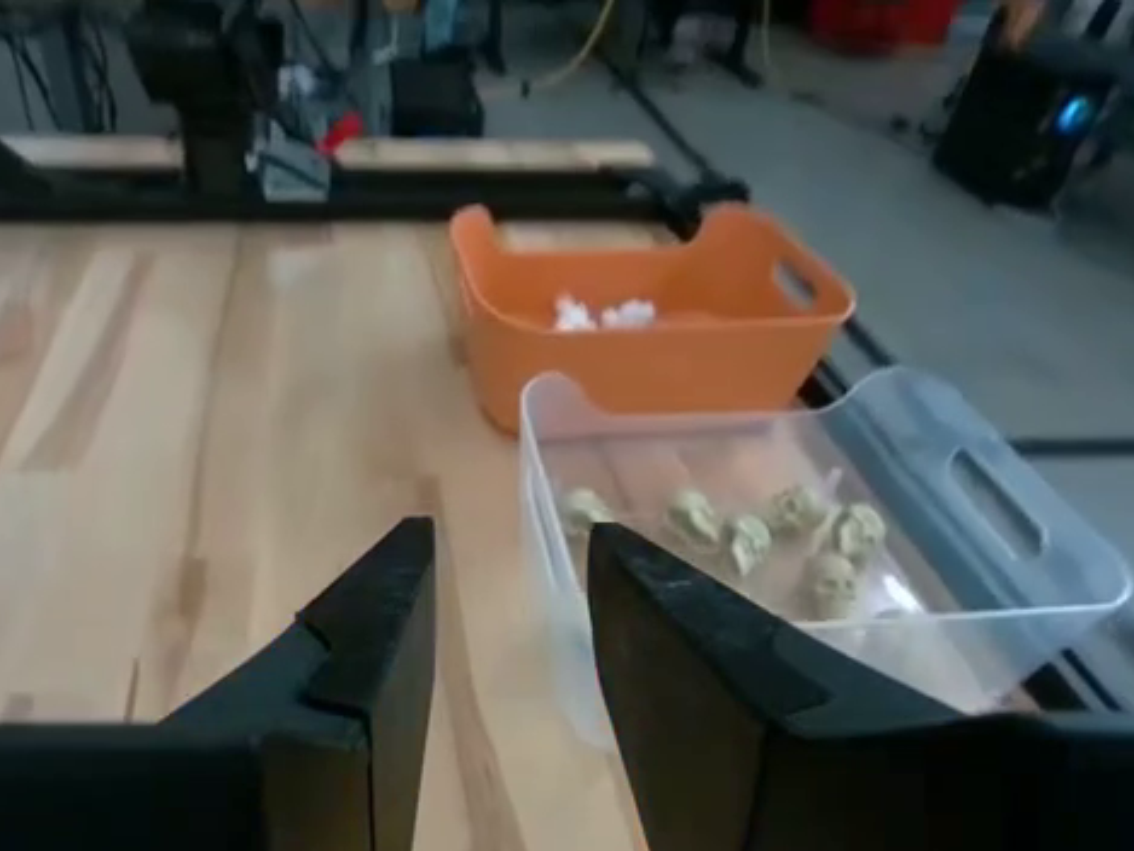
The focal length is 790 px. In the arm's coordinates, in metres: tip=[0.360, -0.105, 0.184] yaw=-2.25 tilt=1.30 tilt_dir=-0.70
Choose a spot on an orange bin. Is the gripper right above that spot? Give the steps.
Orange bin: at (753, 300)
Going straight down, the gripper lands: below the image
Gap right in the image ≈ 0.184 m
Gap up in the image ≈ 0.368 m
Image right, in the arm's axes = (cos(yaw), sin(yaw)) = (cos(-2.25), sin(-2.25)) = (-0.628, -0.778)
Image up, in the arm's axes = (-sin(yaw), cos(yaw)) = (0.778, -0.628)
Move = gap right × image right + gap up × image up = 0.184 × (-0.628, -0.778) + 0.368 × (0.778, -0.628) = (0.171, -0.374) m
Goal = tip + move = (0.360, -0.105) + (0.171, -0.374) = (0.531, -0.479) m
Distance to move = √(0.171² + (-0.374)²) = 0.411 m
Lined up (within 0.02 m)? 0.411 ≥ 0.02, so no
